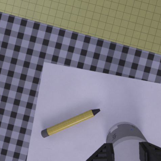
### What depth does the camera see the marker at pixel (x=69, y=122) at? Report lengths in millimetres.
347 mm.

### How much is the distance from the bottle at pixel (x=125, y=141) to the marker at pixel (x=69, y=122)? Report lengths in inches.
4.9 in.

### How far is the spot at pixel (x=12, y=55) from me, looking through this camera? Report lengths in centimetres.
37.2 cm.

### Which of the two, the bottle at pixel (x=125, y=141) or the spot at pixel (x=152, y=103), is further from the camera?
The spot at pixel (x=152, y=103).

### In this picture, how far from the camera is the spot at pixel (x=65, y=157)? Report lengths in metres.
0.364 m.

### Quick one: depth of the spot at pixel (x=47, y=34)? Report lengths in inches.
14.3 in.

